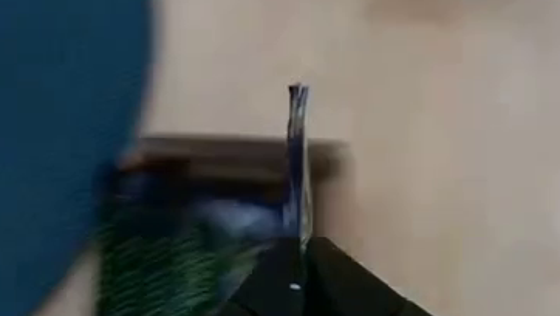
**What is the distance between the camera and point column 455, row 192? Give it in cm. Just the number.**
23.4

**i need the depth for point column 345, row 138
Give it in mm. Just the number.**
236

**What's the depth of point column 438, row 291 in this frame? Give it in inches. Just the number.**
8.8

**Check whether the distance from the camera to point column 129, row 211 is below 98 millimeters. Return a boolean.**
False

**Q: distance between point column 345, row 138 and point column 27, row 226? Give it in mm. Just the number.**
148

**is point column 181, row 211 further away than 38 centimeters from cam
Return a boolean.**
False

